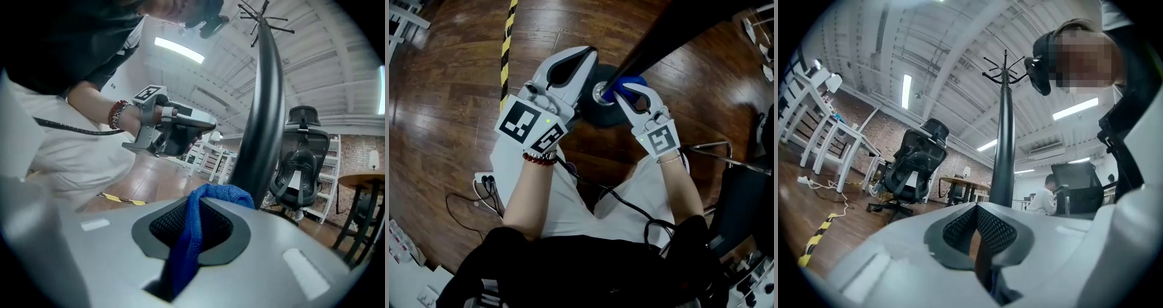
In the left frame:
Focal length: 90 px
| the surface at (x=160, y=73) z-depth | 3.47 m |
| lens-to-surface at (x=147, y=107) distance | 0.18 m |
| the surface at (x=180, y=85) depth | 4.14 m |
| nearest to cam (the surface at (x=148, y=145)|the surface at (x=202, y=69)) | The surface at (x=148, y=145) |
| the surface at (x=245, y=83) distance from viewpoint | 2.36 m |
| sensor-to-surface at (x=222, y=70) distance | 2.27 m |
